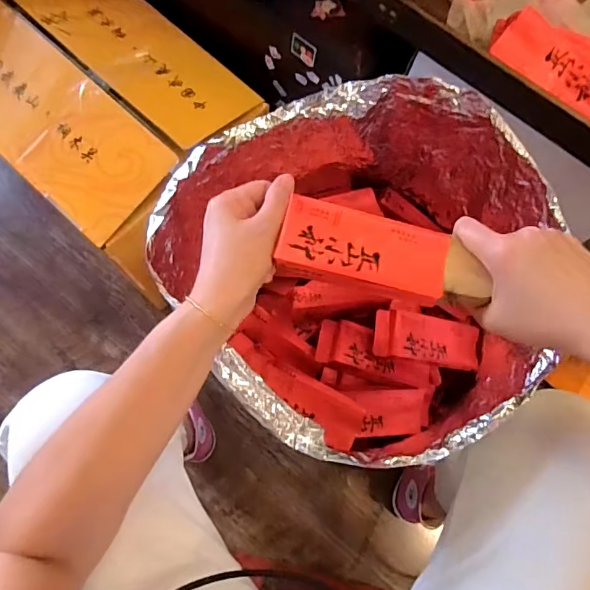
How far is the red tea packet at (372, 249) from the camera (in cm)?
33.6
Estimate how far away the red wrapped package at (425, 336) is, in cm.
55.3
